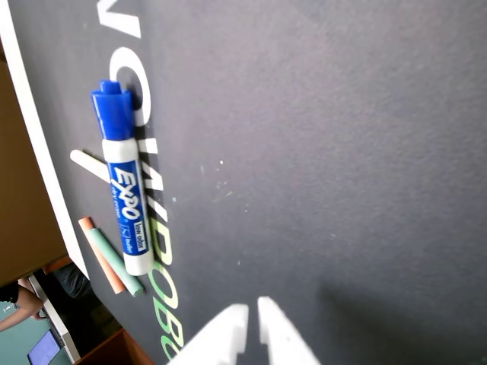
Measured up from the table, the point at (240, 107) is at 0.0 cm.
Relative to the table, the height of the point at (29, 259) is 3.9 cm.
